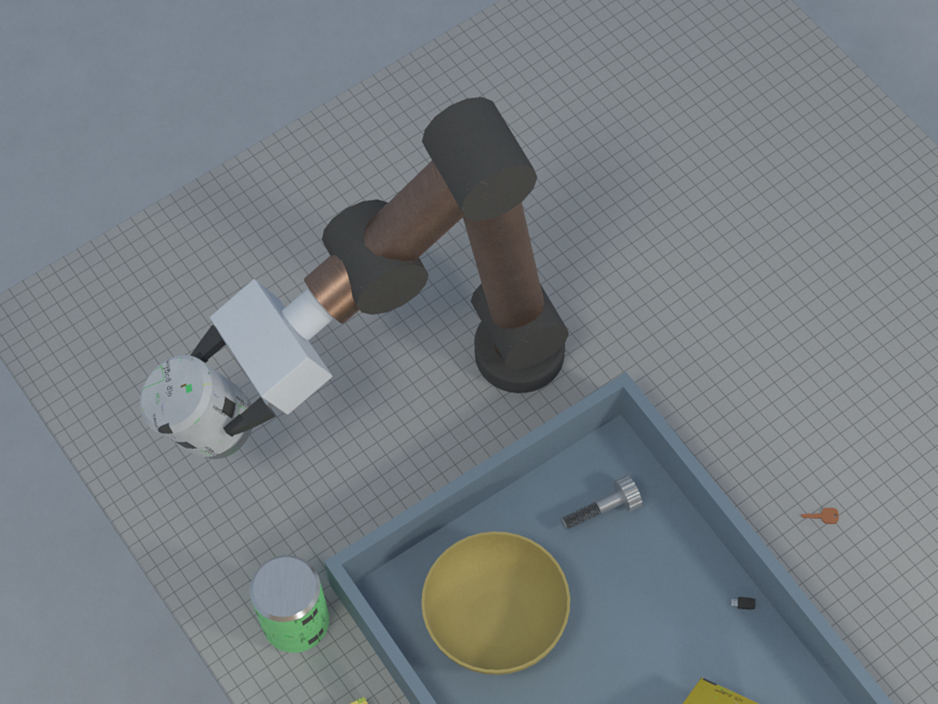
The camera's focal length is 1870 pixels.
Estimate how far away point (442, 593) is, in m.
2.038
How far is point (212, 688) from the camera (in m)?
2.713
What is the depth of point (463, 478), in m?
2.046
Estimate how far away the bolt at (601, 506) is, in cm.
207.3
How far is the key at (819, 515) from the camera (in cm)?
207.2
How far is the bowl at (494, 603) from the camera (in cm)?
199.6
